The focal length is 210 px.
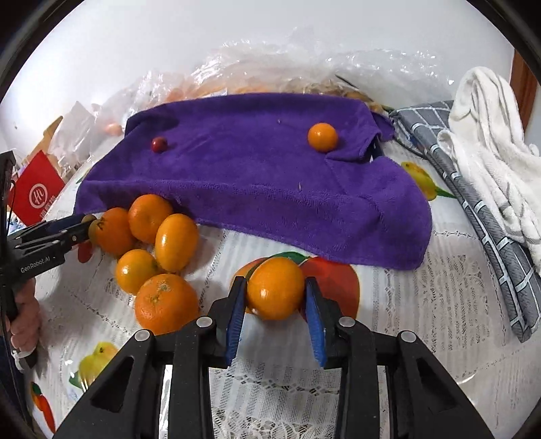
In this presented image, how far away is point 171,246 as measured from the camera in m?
0.12

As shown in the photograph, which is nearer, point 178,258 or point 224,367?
point 224,367

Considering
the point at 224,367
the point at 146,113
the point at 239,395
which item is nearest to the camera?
the point at 224,367

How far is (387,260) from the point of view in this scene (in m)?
0.12

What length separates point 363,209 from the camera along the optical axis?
4.53 inches

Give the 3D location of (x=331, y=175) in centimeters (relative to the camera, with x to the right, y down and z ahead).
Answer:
(5.1, -4.9, 17.8)

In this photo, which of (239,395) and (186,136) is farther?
(186,136)

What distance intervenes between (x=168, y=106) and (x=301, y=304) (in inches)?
14.38

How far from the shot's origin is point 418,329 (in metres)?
0.10

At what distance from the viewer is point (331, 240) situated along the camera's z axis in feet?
0.42

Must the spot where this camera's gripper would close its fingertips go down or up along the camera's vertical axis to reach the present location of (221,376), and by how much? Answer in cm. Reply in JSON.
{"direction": "down", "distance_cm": 4.8}

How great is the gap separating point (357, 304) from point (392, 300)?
0.03m

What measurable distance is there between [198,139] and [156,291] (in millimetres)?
214

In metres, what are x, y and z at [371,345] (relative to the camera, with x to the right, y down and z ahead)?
(0.034, 0.041, 0.060)

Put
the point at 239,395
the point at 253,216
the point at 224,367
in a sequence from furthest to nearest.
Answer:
1. the point at 253,216
2. the point at 239,395
3. the point at 224,367

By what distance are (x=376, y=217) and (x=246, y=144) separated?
17.1cm

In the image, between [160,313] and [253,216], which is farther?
[253,216]

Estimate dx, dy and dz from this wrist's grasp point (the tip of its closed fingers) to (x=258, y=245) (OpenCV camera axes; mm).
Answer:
(-13, -25, 18)

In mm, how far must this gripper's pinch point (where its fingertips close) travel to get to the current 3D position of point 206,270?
51

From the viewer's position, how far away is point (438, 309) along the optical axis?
0.339 ft

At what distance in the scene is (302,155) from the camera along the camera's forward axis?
0.20 m

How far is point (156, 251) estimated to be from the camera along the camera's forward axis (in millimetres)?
127

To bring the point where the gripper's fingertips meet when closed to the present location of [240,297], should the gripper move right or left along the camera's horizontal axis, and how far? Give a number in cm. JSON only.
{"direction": "left", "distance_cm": 1.8}

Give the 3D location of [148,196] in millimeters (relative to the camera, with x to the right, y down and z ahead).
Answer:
(-100, -27, 140)

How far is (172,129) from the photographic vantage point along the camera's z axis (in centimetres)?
28.1

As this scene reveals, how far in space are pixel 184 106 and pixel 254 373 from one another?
36.9 cm

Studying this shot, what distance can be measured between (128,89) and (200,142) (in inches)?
11.56
